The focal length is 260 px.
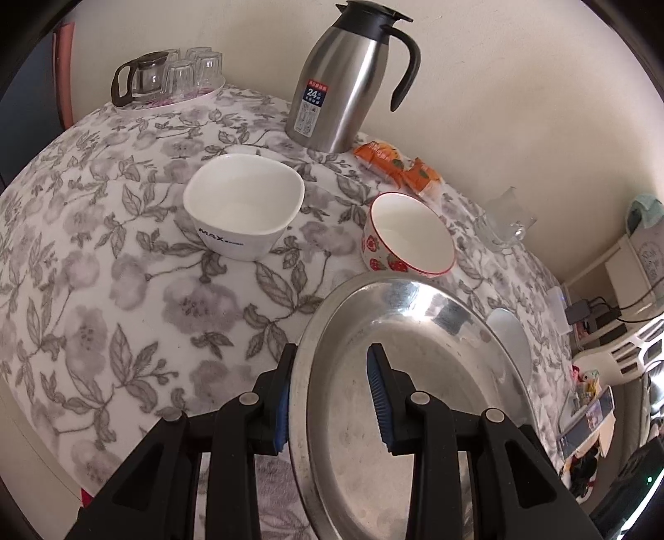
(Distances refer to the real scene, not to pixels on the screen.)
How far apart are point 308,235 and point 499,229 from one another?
349mm

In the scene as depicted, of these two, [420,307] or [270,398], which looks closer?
[270,398]

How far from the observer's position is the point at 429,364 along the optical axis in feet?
0.57

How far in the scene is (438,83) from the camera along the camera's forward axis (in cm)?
35.0

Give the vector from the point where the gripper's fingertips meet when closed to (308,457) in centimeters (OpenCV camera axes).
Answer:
(-0.8, 2.7, -5.4)

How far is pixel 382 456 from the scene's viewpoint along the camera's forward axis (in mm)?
125

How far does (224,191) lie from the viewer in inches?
10.36

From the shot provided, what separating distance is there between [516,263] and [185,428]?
593mm

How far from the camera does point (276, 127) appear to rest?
0.39m

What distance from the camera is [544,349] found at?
355 millimetres

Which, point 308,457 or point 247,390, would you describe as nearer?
point 308,457

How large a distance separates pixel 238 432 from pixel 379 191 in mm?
376

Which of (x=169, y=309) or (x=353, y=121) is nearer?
(x=169, y=309)

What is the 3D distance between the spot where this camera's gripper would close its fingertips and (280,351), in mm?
104

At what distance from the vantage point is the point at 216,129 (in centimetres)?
33.9

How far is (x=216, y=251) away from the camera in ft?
0.78

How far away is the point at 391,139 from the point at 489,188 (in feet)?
0.84

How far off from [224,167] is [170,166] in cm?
11.9

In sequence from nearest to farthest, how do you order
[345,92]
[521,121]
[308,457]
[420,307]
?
[308,457] < [420,307] < [345,92] < [521,121]

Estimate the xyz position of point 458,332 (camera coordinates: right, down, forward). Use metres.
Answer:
(0.109, 0.040, 0.197)

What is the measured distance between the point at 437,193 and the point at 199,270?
376 millimetres

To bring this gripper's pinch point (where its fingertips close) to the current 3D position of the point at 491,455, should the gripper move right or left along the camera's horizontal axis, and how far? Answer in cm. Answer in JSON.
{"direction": "right", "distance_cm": 4.7}

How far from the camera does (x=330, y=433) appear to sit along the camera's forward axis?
0.402 ft

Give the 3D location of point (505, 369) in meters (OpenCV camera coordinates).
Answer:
(0.160, 0.076, 0.184)

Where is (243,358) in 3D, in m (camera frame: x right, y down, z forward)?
(-0.076, 0.063, 0.207)

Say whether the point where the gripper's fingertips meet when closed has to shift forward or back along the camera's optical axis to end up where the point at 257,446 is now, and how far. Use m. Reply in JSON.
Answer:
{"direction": "back", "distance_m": 0.065}

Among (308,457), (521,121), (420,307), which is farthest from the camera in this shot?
(521,121)
